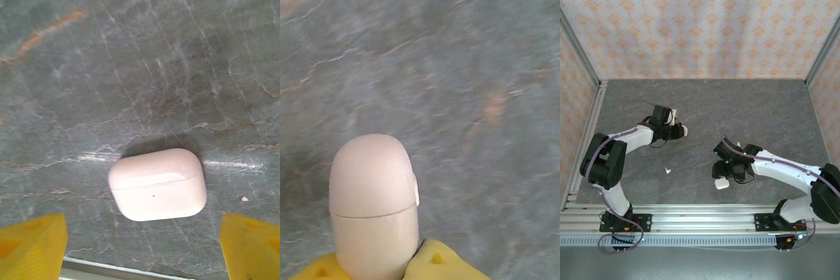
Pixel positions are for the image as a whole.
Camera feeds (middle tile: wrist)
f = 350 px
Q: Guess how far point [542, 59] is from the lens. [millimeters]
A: around 215 millimeters
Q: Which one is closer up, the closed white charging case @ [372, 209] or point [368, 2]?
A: the closed white charging case @ [372, 209]
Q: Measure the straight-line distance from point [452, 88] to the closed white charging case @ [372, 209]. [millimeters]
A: around 112 millimeters
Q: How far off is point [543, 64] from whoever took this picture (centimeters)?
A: around 21.5 centimeters
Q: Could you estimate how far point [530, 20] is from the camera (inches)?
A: around 8.3 inches
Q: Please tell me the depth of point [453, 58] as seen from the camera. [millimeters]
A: around 176 millimeters
